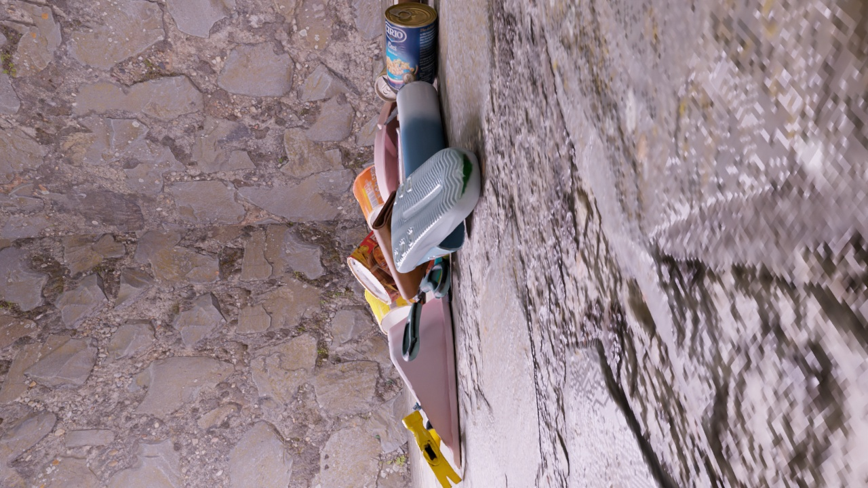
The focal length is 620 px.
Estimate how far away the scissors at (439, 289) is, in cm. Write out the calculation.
Edges: (449, 258), (402, 352)
Real size parallel to the image plane ≈ 15.6 cm
Apparent size = √((449 − 402)² + (352 − 258)²) = 105 px
Depth = focal length × real size / apparent size = 620 × 15.6 / 105 = 92.1 cm
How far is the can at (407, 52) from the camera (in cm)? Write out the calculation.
Edges: (398, 3), (398, 90)
Real size parallel to the image plane ≈ 13.0 cm
Apparent size = 90 − 3 = 87 px
Depth = focal length × real size / apparent size = 620 × 13.0 / 87 = 92.6 cm
